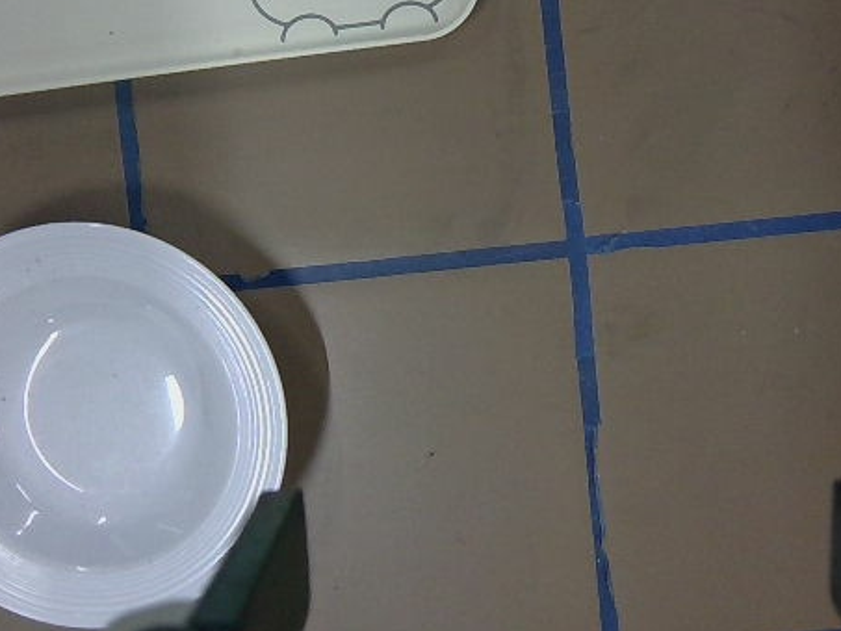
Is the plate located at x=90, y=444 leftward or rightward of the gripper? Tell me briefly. My answer: left.
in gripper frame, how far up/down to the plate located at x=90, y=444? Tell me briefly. It's 123 mm down in the gripper's frame.
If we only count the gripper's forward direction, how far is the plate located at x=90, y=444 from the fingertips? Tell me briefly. Estimated 322 mm.
